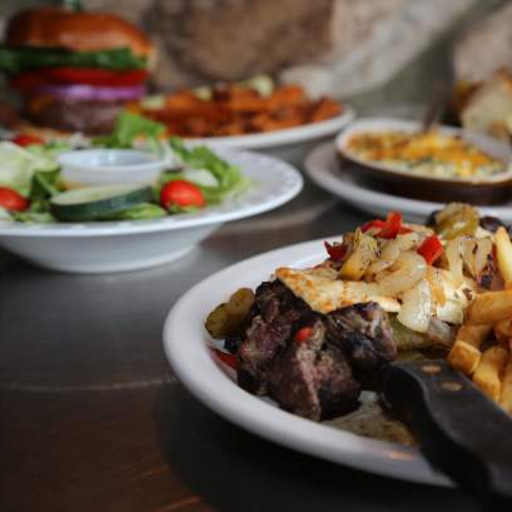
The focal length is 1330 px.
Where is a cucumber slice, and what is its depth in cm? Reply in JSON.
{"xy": [98, 202], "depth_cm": 73.1}
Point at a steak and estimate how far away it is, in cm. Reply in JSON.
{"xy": [267, 332], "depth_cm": 56.0}
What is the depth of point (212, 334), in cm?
59.1
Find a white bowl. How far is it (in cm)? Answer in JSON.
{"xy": [110, 167], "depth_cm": 80.4}
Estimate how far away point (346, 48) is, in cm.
135.6
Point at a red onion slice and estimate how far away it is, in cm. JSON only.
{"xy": [94, 92], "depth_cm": 114.1}
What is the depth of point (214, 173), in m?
0.83
